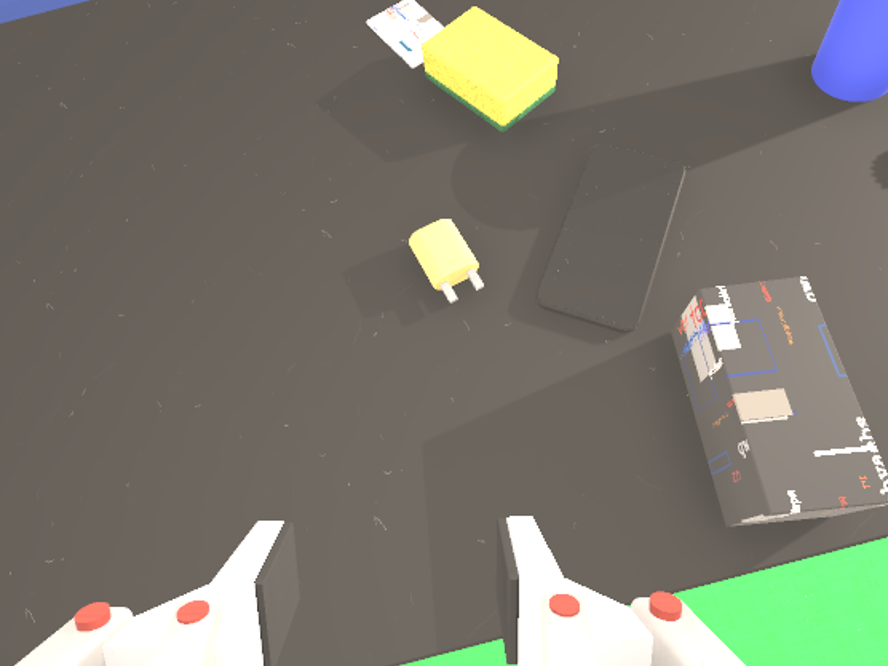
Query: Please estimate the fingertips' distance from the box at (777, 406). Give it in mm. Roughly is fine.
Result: approx. 268 mm
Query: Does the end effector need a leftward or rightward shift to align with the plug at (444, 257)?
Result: right
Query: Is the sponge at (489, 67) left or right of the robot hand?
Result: right
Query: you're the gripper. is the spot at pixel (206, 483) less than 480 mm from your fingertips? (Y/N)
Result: Y
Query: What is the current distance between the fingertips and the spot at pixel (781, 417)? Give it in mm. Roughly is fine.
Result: approx. 267 mm
